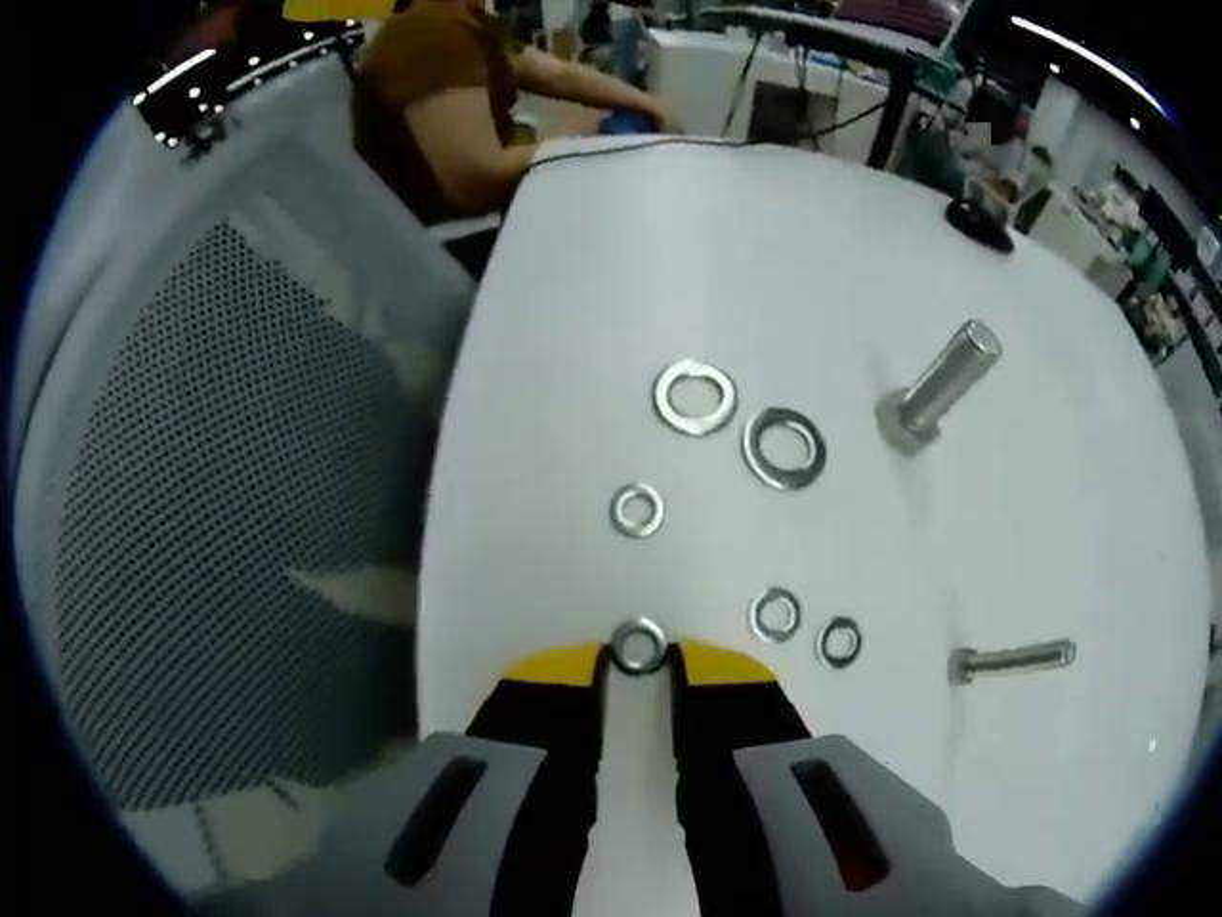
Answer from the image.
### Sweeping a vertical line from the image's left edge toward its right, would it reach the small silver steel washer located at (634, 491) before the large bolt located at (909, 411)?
Yes.

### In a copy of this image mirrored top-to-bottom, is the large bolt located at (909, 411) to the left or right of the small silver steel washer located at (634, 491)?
Right.

